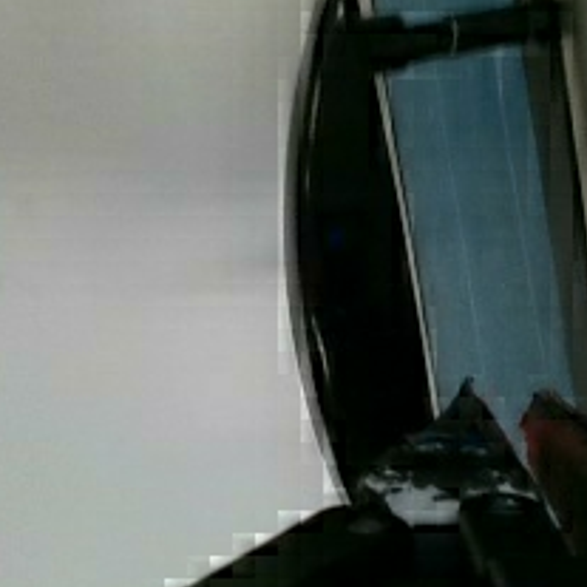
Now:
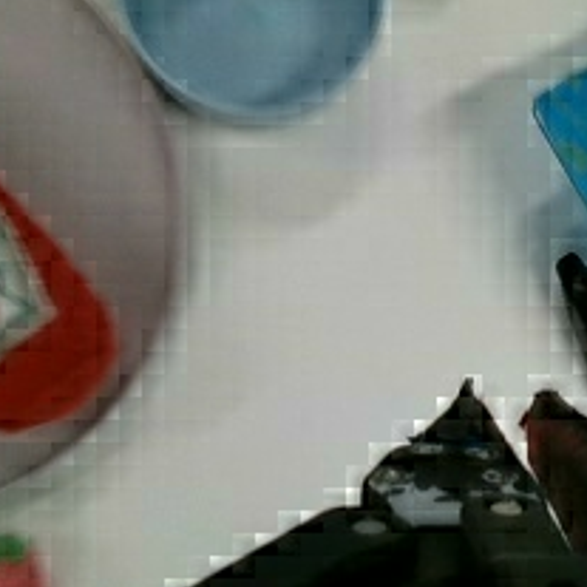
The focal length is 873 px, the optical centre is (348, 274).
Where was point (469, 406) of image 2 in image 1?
on the gripper
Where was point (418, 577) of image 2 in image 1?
on the gripper
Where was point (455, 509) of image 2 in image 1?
on the gripper
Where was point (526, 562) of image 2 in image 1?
on the gripper
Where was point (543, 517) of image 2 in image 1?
on the gripper
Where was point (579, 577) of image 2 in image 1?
on the gripper
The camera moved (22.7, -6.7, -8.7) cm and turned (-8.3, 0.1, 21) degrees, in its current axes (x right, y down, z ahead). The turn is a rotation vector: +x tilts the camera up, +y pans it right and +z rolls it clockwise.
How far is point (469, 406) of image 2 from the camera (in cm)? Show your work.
In image 1: it moves with the camera, so can't triangulate
Depth by eye ≈ 16.0 cm
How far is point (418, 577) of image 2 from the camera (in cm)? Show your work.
In image 1: it moves with the camera, so can't triangulate
Depth by eye ≈ 10.6 cm
